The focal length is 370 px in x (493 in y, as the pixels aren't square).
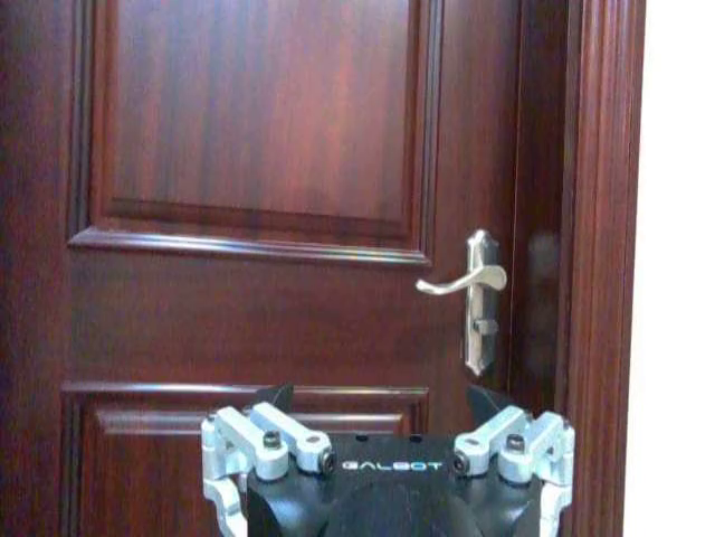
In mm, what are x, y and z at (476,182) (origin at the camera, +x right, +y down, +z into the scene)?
(145, -87, 476)

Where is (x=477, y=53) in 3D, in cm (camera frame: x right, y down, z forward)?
(14.6, -21.4, 47.4)

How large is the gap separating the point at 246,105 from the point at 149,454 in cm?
32.8

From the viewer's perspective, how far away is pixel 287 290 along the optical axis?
1.441 feet

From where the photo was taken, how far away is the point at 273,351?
437 mm

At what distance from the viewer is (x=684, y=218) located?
0.419m

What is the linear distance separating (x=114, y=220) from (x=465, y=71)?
1.472ft

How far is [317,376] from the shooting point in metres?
0.446

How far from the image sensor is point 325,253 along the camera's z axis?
0.446 m

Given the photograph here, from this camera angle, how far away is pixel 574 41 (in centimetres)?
40.4

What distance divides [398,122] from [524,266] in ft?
0.695

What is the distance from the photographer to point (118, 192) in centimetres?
40.8

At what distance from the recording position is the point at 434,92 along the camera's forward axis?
0.467 metres

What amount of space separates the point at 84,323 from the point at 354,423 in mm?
324

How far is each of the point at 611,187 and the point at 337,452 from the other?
39.4 cm

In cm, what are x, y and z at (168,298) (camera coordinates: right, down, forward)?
(-23.1, 2.4, 41.7)

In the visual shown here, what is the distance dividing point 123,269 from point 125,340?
6.2 centimetres

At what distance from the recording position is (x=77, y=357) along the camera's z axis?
401 mm
